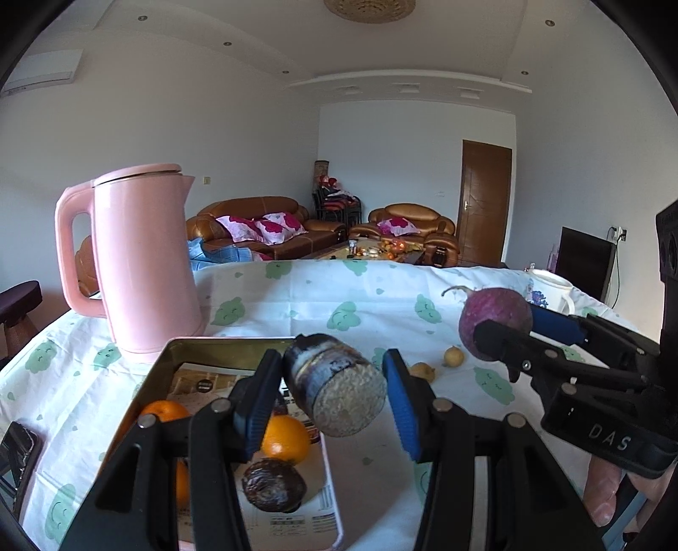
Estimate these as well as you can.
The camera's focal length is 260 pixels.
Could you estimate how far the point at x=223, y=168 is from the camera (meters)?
2.65

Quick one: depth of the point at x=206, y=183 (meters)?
2.48

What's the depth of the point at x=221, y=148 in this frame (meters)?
2.53

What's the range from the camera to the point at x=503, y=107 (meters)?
2.71

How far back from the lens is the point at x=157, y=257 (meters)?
0.24

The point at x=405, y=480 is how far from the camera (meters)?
0.15

